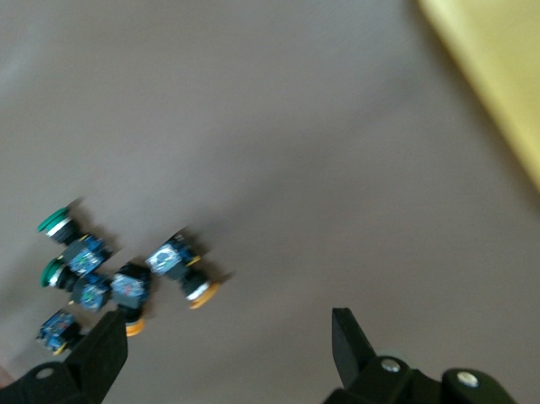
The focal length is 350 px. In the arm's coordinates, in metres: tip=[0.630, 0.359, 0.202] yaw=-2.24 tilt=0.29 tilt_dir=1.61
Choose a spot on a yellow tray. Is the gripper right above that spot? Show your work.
Yellow tray: pixel (482, 11)
Spot straight below the gripper: (284, 189)
Offset right in the image ≈ 0.154 m
Offset up in the image ≈ 0.156 m
Image right, in the arm's axes = (cos(yaw), sin(yaw)) = (cos(-2.24), sin(-2.24)) = (-0.620, -0.784)
Image up, in the arm's axes = (-sin(yaw), cos(yaw)) = (0.784, -0.620)
Move = offset right × image right + offset up × image up = 0.154 × (-0.620, -0.784) + 0.156 × (0.784, -0.620) = (0.027, -0.217) m
Target = tip + move = (0.630, 0.359) + (0.027, -0.217) = (0.657, 0.142) m
Distance to move = √(0.027² + (-0.217)²) = 0.219 m
Lined up (within 0.02 m)? 0.219 ≥ 0.02, so no
